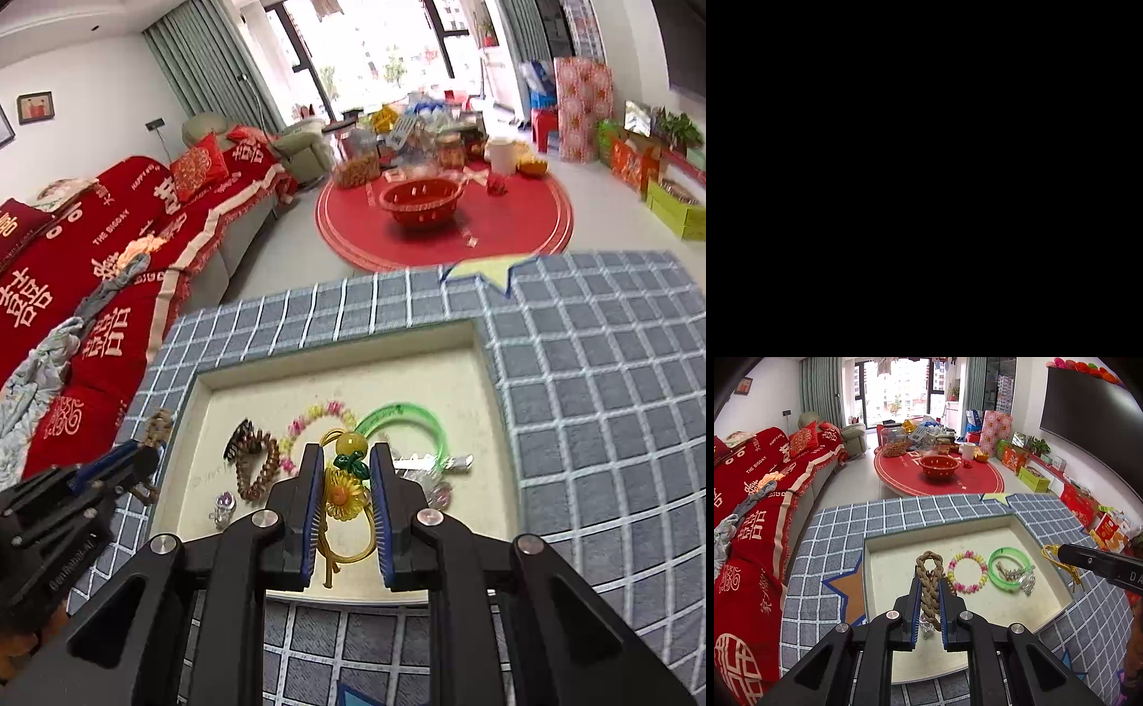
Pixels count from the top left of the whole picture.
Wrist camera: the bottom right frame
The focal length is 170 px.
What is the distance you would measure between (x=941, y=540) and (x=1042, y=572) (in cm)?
19.8

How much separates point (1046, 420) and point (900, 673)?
258.3 centimetres

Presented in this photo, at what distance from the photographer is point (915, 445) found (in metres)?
1.027

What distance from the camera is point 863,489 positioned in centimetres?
145.3

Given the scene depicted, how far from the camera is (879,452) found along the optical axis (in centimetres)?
99.0

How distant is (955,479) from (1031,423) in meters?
2.296

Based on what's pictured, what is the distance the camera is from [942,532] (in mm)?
284

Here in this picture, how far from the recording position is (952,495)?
39.8 cm

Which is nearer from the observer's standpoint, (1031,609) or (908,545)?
(1031,609)

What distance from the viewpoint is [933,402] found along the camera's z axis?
10.790ft

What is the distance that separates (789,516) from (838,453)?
1.237 meters

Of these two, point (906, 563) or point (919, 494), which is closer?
point (906, 563)

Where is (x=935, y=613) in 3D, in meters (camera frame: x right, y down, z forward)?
(0.004, 0.054, 0.115)

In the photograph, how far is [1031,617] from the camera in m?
0.195

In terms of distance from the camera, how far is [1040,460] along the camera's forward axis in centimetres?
163.3

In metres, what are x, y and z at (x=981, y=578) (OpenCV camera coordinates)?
(0.077, 0.056, 0.236)

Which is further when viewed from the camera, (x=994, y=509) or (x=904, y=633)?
(x=994, y=509)
